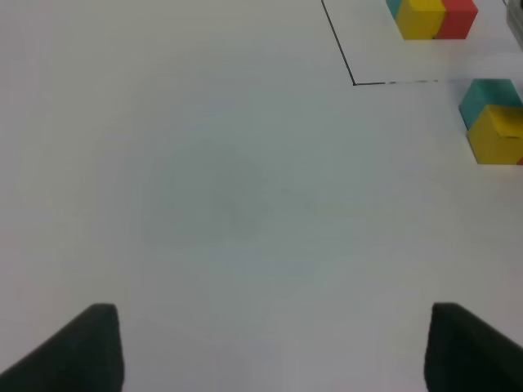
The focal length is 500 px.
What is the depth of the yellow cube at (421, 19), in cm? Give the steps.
Real size ≈ 5.3 cm
Opposite edges: (396, 19), (443, 19)
Apparent size = 443 − 396 = 47 px
Depth = focal length × real size ÷ apparent size = 500 × 5.3 ÷ 47 = 56.4 cm
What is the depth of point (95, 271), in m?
0.38
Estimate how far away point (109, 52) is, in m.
0.53
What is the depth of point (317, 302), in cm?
37.1
